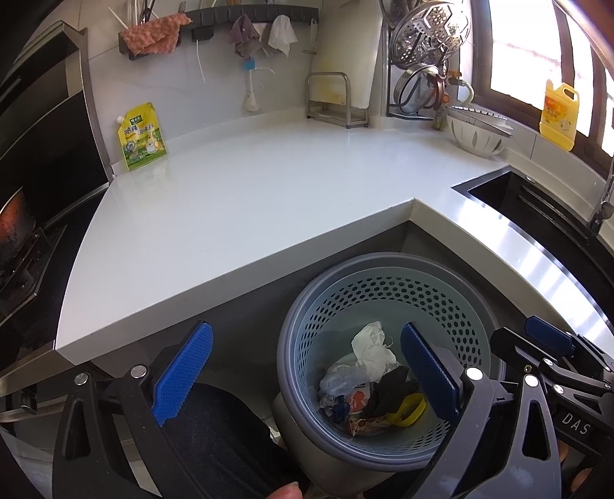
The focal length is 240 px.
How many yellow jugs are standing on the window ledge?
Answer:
There is one yellow jug on the window ledge.
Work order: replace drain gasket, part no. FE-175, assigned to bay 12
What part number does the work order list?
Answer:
FE-175
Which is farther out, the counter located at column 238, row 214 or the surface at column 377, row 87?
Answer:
The surface at column 377, row 87 is farther.
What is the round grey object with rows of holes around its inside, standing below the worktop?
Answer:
A trash bin
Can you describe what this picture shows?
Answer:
A kitchen with a curved white countertop, a dark sink by a window, hanging utensils and a grey bin holding some trash, seen past a black gripper with blue pads.
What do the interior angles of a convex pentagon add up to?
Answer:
They add up to 540 degrees.
